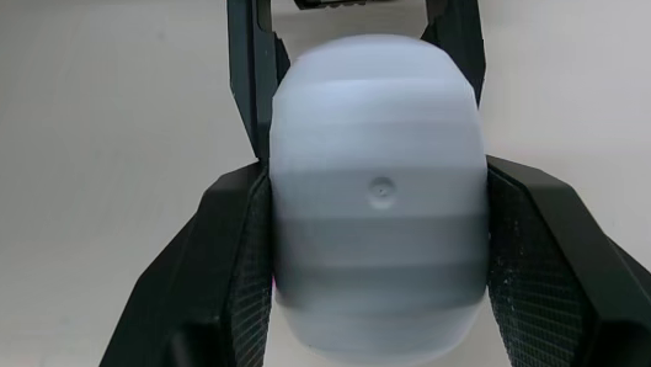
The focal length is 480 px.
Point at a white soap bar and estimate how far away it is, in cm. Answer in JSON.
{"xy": [379, 168], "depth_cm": 8.2}
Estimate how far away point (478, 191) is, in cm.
8.6
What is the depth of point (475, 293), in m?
0.087
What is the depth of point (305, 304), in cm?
8.7
